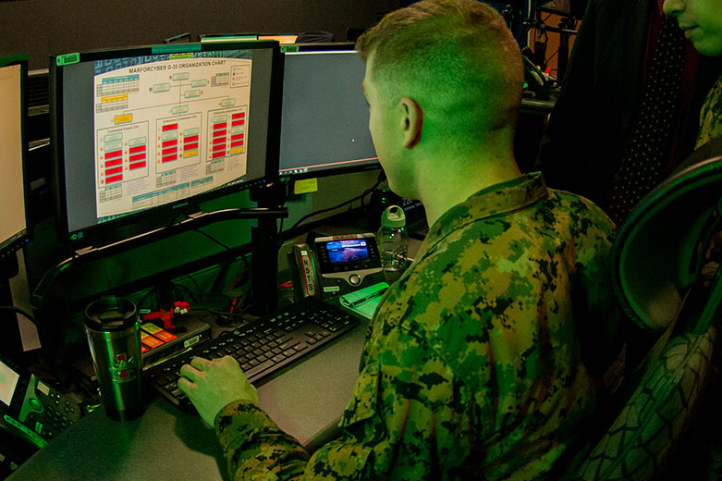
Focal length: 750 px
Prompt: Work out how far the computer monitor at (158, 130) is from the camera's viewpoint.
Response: About 145.7 centimetres

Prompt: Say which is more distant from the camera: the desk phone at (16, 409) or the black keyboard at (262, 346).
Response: The black keyboard

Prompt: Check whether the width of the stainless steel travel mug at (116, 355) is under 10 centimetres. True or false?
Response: True

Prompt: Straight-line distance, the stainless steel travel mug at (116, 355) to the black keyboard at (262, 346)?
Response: About 30.1 centimetres

